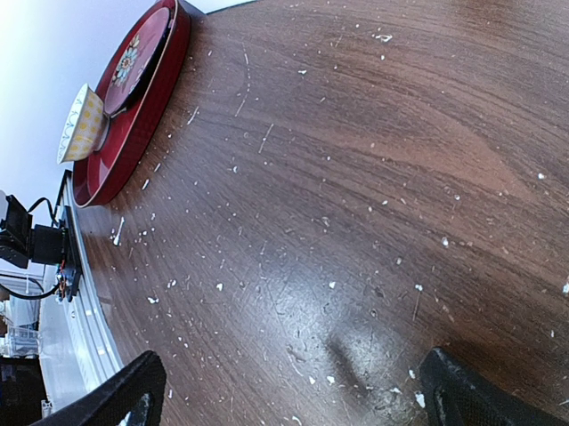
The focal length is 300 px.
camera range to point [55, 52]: 0.392 meters
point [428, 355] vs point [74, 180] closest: point [428, 355]
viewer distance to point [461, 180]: 0.098 meters
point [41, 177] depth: 0.513 meters
